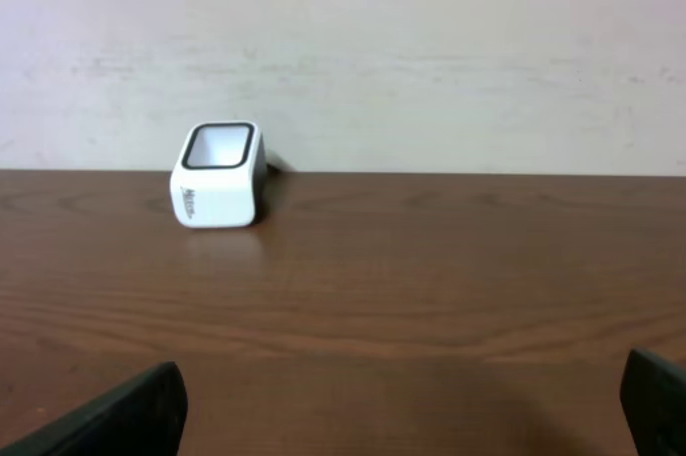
the scanner ahead of fingertips along the tool axis (cm): 37
the scanner side relative to gripper (left/right): left
